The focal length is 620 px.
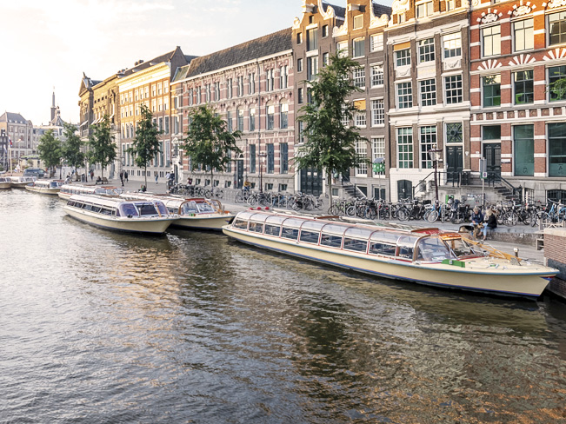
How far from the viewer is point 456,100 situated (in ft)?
150

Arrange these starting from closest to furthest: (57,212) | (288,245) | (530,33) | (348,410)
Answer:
(348,410), (288,245), (530,33), (57,212)

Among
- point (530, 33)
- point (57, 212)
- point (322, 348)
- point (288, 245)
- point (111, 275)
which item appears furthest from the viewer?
point (57, 212)

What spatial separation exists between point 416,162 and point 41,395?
38461mm

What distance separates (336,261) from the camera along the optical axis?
94.6 ft

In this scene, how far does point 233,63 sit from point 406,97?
27456 mm

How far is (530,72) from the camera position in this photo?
41.5 m

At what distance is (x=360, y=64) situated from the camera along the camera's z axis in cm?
4761

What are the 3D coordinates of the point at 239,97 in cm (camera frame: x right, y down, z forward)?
(-500, -1262, 6892)

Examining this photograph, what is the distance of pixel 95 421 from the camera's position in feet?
38.9

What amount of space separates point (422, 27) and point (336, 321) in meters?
33.3

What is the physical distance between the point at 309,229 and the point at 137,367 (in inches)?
680

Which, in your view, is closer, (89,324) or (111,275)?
(89,324)

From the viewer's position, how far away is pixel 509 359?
16.5 meters

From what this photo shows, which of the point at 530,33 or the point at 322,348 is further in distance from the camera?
the point at 530,33

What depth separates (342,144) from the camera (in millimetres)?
42184

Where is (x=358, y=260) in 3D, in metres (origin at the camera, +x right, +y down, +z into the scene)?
(3.18, 2.11, 27.29)

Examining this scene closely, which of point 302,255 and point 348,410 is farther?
point 302,255

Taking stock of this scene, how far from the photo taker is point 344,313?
2114 centimetres

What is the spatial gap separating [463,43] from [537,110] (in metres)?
7.43

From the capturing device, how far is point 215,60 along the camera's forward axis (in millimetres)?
76502

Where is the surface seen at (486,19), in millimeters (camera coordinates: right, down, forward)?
(13350, -12787, 43243)

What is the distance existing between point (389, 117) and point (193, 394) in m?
39.2
